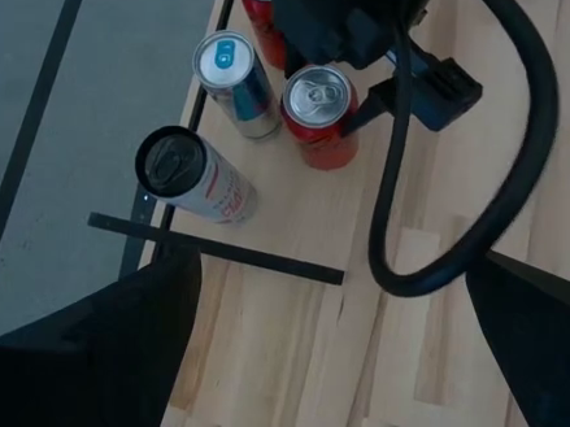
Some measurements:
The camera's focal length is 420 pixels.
Which of the red cola can seen at (321, 95) or the dark-topped can seen at (185, 173) would come nearer the other if slid leftward in the camera's view?
=> The red cola can
Which would a vertical shutter slit moving right-to-left across the frame expose last, the dark-topped can seen at (185, 173) or the red cola can seen at (321, 95)?
=> The dark-topped can
